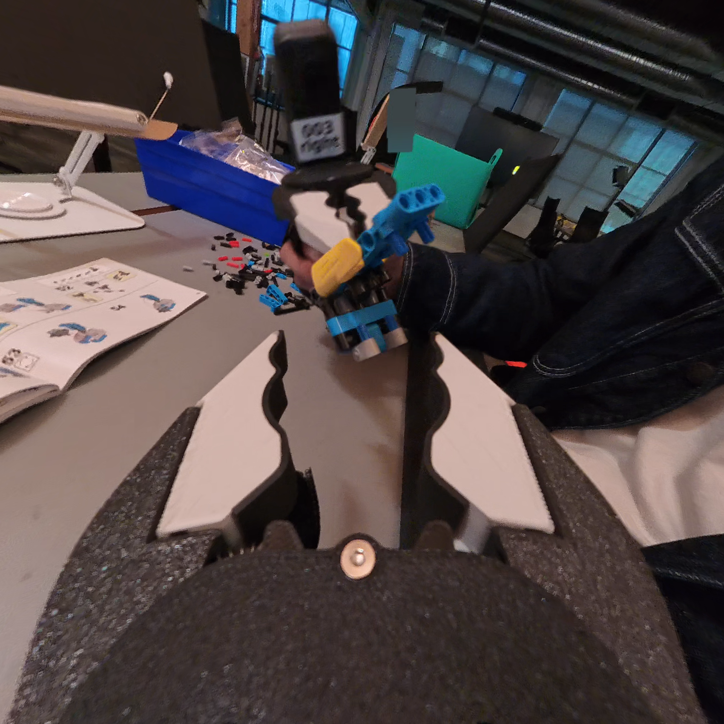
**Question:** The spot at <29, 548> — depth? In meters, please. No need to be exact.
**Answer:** About 0.15 m.

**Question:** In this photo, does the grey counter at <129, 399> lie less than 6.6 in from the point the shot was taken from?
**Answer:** No.

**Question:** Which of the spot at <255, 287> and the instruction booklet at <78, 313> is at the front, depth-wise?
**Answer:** The instruction booklet at <78, 313>.

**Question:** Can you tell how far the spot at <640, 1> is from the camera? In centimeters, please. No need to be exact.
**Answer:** About 311 cm.

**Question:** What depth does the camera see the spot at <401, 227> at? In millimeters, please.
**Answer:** About 127 mm.

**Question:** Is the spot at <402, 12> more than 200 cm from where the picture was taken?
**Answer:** Yes.

